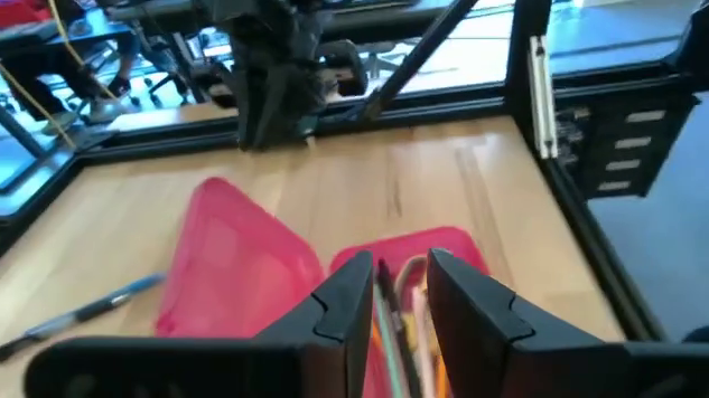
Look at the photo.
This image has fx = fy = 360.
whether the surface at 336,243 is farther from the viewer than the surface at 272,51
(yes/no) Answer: yes
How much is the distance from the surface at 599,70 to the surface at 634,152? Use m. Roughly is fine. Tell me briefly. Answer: Close to 0.14 meters.
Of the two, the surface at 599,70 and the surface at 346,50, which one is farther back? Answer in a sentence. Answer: The surface at 599,70 sits farther back.
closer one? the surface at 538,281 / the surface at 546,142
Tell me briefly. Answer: the surface at 538,281
